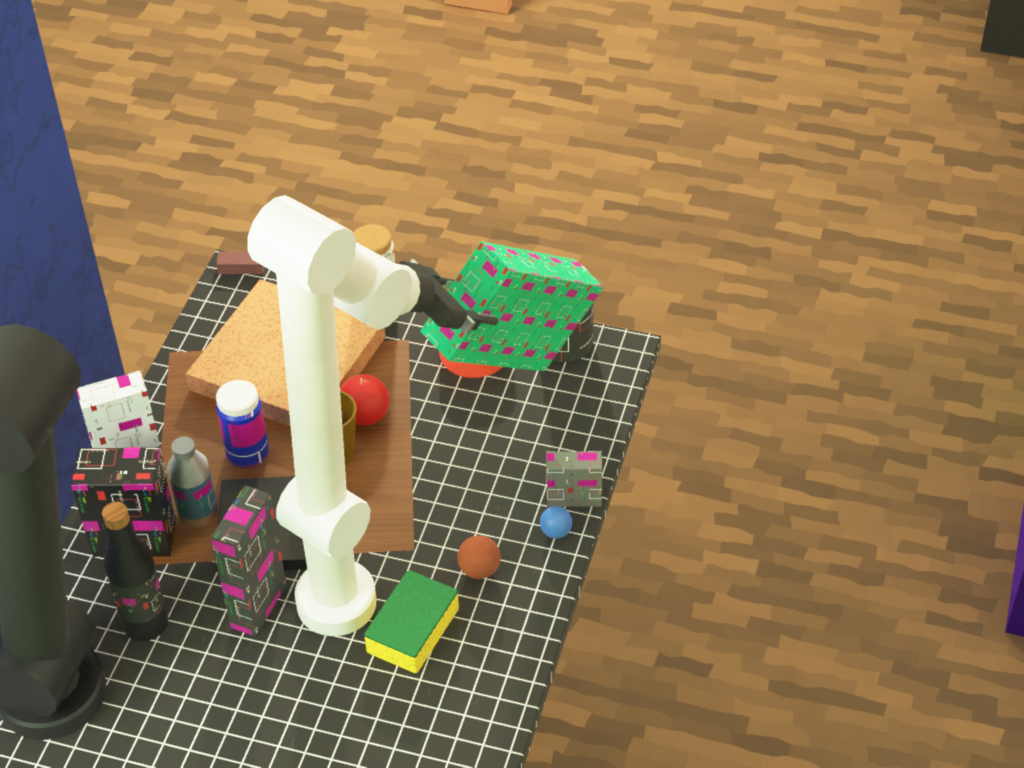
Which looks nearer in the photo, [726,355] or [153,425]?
[153,425]

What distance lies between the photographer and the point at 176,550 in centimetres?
256.7

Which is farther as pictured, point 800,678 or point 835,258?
point 835,258

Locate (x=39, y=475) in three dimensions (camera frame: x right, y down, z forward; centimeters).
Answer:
(-49.8, 9.6, 202.2)

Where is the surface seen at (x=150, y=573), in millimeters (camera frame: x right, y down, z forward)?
(-450, 236, 2392)

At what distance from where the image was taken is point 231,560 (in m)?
2.358

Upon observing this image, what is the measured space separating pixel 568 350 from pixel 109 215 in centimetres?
151.9

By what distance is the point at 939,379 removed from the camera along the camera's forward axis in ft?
11.788

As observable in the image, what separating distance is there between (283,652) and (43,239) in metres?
0.815

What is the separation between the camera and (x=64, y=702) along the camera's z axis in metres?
2.369

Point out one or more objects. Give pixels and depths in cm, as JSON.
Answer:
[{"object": "ball", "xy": [479, 557], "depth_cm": 248.7}]

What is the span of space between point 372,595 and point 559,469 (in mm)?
299

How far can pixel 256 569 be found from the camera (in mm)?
2410

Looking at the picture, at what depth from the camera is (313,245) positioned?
6.564 feet

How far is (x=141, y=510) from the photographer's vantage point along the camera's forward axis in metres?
2.487

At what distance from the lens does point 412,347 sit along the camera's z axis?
280.9 cm

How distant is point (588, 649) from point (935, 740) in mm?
580

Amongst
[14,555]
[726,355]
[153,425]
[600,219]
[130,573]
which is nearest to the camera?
[14,555]
